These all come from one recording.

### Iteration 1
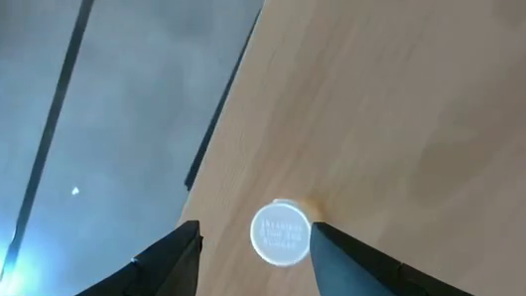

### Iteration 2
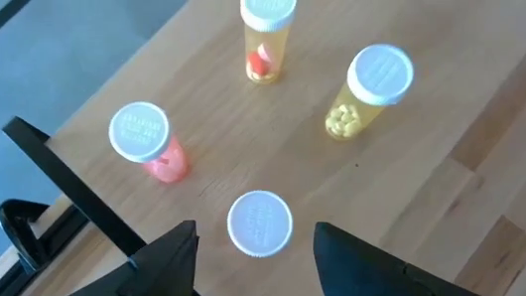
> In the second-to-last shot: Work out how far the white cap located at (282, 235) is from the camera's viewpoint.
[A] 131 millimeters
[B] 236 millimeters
[A]
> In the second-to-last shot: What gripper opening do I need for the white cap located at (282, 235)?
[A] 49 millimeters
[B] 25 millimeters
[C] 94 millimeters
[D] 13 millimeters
[B]
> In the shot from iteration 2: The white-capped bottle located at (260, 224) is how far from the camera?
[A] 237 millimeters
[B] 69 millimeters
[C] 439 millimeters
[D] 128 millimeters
[D]
